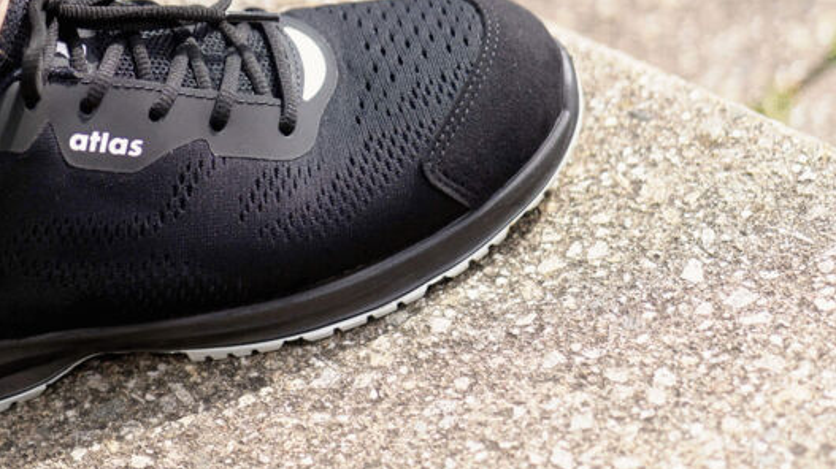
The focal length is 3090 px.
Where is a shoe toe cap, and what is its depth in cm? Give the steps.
Location: (500, 105)
Edges: (464, 202), (533, 15)
Apparent span = √((533 - 464)² + (202 - 15)²) = 199 px
Real span ≈ 6.8 cm
Depth = focal length × real span / apparent span = 3090 × 6.8 / 199 = 105.6 cm
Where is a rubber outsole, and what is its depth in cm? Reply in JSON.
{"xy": [100, 349], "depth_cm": 103.2}
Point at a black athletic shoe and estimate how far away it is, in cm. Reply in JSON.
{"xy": [135, 202], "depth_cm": 100.5}
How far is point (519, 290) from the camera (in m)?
1.046
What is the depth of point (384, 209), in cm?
102.4
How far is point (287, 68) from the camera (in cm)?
103.5
